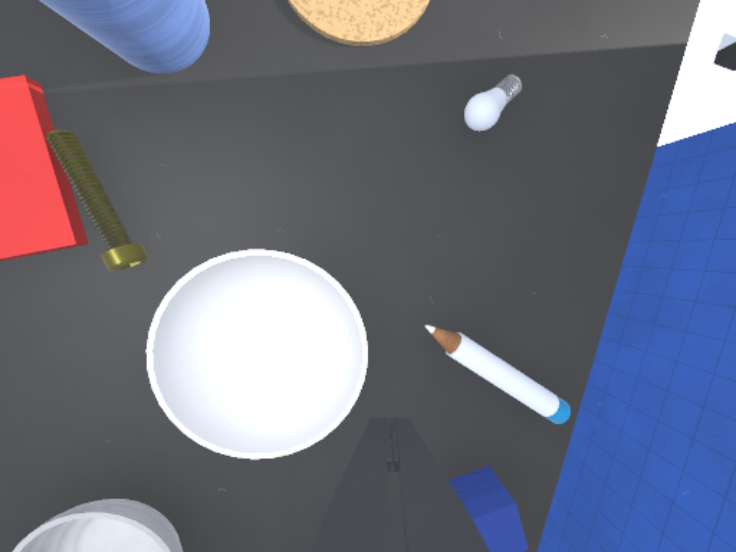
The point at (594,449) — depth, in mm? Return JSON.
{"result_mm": 511}
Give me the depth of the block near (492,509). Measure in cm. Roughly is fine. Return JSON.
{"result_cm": 18}
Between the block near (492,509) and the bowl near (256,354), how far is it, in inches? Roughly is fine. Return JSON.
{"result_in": 6}
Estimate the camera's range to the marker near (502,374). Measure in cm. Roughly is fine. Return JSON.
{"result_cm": 19}
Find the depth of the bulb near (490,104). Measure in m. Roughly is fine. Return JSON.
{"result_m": 0.17}
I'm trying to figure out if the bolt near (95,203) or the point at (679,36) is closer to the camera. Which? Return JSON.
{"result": "bolt near (95,203)"}
